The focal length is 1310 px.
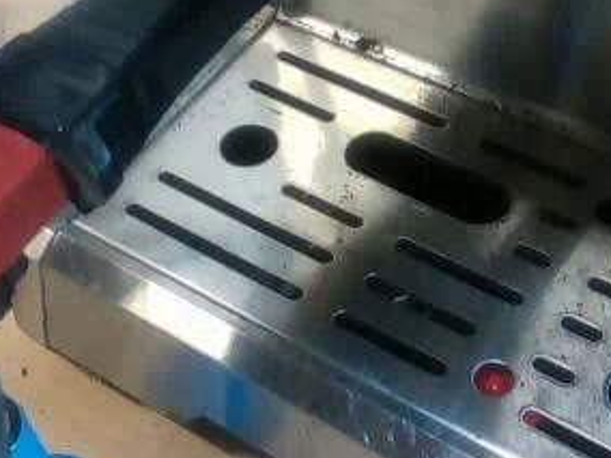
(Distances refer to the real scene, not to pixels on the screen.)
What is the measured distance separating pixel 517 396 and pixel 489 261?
0.157 feet

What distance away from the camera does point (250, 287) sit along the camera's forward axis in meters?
0.389

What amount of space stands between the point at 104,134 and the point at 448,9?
190 millimetres

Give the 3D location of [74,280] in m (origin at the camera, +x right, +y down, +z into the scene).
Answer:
(-0.070, 0.016, 0.399)

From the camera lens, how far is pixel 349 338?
14.69 inches

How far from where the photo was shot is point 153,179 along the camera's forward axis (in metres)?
0.421

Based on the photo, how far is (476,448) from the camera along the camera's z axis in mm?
346

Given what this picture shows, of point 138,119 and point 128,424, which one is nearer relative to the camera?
point 138,119

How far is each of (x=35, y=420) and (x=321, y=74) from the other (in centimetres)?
14.9

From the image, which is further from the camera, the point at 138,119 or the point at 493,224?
the point at 493,224

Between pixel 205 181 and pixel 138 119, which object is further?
pixel 205 181

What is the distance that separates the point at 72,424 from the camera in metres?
0.428

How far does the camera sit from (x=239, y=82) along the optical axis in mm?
448

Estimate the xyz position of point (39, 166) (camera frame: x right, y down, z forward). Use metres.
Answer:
(-0.048, -0.011, 0.238)

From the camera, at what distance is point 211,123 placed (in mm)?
435

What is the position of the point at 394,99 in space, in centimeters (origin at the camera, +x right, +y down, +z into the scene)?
(3.0, -4.3, 43.4)

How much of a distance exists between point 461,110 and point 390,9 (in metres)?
0.041

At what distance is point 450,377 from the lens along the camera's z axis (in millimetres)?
361

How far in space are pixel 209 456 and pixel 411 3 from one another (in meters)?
0.158

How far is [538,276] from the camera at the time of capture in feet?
1.247

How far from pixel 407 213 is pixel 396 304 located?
0.114ft
